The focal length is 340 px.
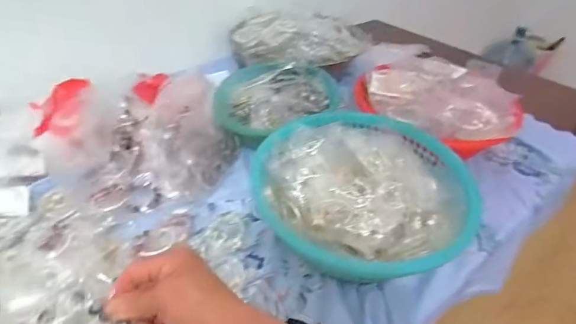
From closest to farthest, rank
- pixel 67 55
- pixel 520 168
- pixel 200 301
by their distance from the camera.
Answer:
pixel 200 301, pixel 520 168, pixel 67 55

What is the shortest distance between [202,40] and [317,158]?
0.874 metres

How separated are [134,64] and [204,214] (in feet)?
2.507

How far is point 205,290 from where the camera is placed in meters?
0.270

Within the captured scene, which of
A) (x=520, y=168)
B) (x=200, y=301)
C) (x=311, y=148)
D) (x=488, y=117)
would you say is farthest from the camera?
(x=520, y=168)

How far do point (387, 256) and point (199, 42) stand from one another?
1.042 metres

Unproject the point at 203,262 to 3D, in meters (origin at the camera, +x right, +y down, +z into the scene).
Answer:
(-0.072, 0.086, 0.289)

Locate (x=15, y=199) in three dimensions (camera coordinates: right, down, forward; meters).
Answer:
(-0.421, 0.058, 0.524)

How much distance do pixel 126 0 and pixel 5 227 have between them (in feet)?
2.655

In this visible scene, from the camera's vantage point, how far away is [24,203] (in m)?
0.523

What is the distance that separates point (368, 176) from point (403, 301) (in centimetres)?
17.1

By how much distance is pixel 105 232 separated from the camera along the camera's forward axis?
492 mm

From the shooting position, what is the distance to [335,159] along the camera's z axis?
0.511 metres

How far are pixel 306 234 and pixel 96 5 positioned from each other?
95.9 centimetres

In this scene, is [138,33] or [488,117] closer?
[488,117]

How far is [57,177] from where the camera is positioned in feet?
1.800

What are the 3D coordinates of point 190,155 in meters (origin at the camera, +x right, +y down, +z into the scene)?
(-0.163, -0.010, 0.567)

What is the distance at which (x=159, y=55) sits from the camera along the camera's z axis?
3.711 feet

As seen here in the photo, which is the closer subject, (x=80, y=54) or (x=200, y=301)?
(x=200, y=301)

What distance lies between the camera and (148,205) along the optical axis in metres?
0.559

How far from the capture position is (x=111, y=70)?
3.442ft

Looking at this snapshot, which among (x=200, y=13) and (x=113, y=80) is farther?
(x=200, y=13)

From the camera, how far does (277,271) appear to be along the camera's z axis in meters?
0.462
